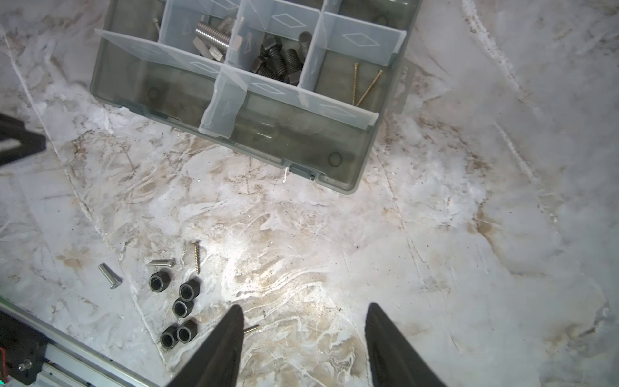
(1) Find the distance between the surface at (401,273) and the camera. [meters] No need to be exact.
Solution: 0.24 m.
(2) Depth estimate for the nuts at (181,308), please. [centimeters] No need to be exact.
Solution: 27 cm.
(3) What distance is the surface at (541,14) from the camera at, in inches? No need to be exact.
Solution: 8 in.
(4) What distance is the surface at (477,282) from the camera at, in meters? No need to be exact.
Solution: 0.23 m.
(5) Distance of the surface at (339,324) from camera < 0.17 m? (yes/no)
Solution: No.
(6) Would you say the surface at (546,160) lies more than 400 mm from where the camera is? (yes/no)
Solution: No.
